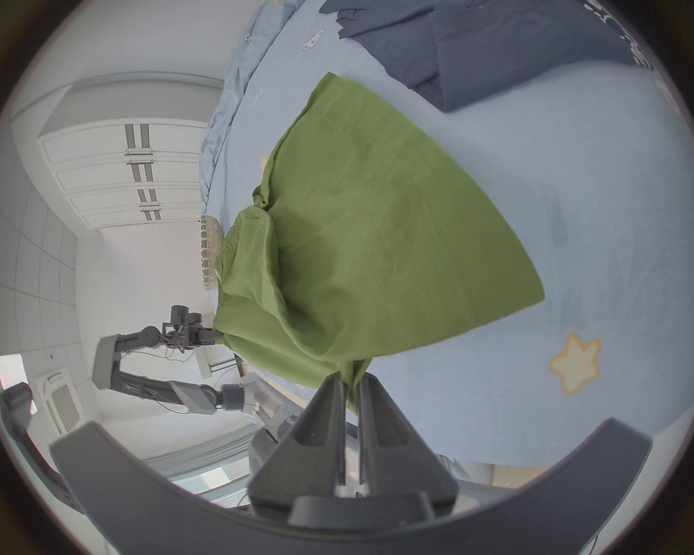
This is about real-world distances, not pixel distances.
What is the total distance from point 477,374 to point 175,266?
3204mm

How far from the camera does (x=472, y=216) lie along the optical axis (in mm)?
86

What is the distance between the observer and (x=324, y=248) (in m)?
0.159

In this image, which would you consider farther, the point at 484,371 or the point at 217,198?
the point at 217,198

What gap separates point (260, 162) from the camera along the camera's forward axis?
30.4cm

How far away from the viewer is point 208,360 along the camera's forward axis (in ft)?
8.696

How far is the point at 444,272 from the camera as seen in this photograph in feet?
0.321

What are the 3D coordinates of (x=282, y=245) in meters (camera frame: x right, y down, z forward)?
(-0.072, -0.037, 0.205)

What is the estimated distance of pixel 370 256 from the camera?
0.410ft

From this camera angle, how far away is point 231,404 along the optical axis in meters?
0.421

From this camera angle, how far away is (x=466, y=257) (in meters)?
0.090

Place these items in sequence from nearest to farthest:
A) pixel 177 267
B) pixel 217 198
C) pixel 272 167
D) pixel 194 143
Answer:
pixel 272 167, pixel 217 198, pixel 194 143, pixel 177 267

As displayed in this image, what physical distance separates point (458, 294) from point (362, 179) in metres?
0.102

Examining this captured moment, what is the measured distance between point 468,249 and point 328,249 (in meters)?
0.105

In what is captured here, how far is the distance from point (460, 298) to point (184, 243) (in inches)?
124.73

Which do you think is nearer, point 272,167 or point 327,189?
point 327,189

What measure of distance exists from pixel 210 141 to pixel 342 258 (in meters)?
1.045

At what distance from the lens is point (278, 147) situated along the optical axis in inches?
7.72

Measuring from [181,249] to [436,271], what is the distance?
3.164 metres

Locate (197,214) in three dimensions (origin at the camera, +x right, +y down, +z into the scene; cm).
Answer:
(-185.6, -79.8, 190.3)

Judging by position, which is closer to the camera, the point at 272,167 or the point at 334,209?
the point at 334,209

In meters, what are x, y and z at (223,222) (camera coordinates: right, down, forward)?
(-0.427, -0.193, 0.569)

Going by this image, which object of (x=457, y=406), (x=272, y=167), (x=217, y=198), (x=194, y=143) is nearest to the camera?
(x=457, y=406)
